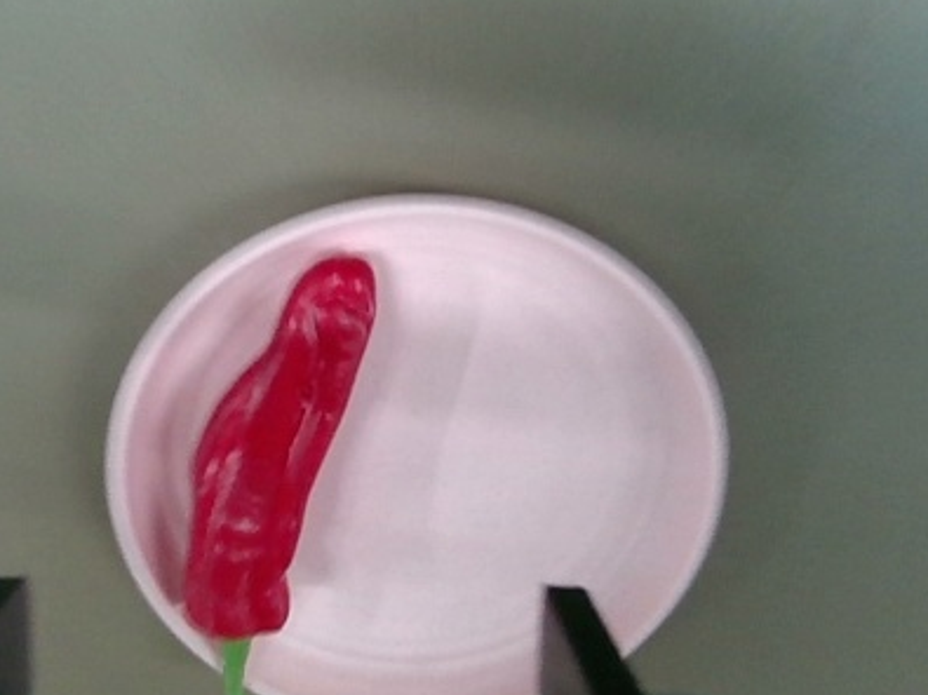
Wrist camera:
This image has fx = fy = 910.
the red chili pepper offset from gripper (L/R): left by 0.5 inches
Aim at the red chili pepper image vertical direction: up
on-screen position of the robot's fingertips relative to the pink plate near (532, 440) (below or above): below
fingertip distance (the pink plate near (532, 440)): 6.3 inches
